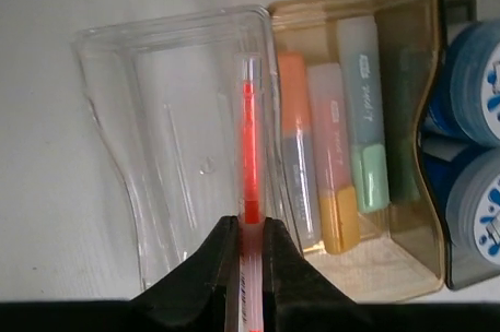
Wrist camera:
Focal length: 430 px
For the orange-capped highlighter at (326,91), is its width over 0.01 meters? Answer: yes
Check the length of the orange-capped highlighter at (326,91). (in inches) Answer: It measures roughly 4.4 inches.
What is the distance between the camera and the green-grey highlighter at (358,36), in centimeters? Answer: About 24.1 centimeters from the camera.
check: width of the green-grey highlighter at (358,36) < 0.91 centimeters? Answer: no
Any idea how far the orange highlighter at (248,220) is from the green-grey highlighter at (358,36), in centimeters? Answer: roughly 14.8 centimeters
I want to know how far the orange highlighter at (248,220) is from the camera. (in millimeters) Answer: Depth: 141 millimeters.
